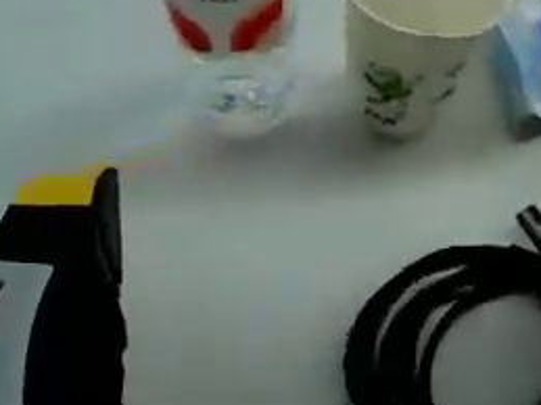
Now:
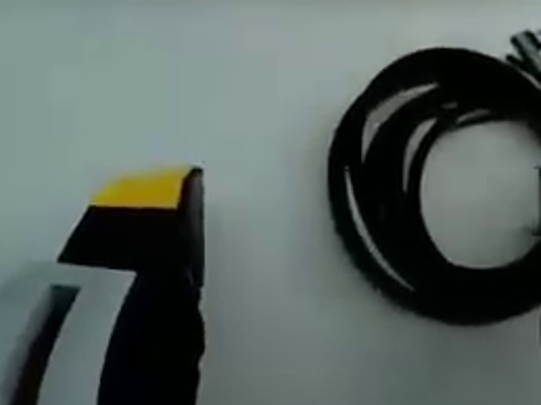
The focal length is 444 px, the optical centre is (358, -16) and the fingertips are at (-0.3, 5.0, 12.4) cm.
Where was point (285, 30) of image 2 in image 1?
[289, 230]
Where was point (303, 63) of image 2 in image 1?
[311, 266]
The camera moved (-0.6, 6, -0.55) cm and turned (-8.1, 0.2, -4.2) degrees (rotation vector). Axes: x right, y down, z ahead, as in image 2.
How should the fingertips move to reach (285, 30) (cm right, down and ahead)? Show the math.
In image 1: (289, 230)
Lens distortion: too large to triangulate
Depth by eye ≈ 18.9 cm
Right of the camera = (x - centre x) × depth / focal length = (285 - 358) × 18.9 / 444 = -3.1 cm
Down from the camera = (y - centre y) × depth / focal length = (30 - (-16)) × 18.9 / 444 = 2.0 cm
From the fingertips = (right, down, depth) - fingertips = (-3.1, 2.0, 18.9) - (-0.3, 5.0, 12.4) = (-2.8, -3.0, 6.5) cm
Between the fingers? no
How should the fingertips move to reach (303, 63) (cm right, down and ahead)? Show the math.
In image 1: (311, 266)
Lens distortion: too large to triangulate
Depth by eye ≈ 17.9 cm
Right of the camera = (x - centre x) × depth / focal length = (303 - 358) × 17.9 / 444 = -2.2 cm
Down from the camera = (y - centre y) × depth / focal length = (63 - (-16)) × 17.9 / 444 = 3.2 cm
From the fingertips = (right, down, depth) - fingertips = (-2.2, 3.2, 17.9) - (-0.3, 5.0, 12.4) = (-1.9, -1.8, 5.5) cm
Between the fingers? no
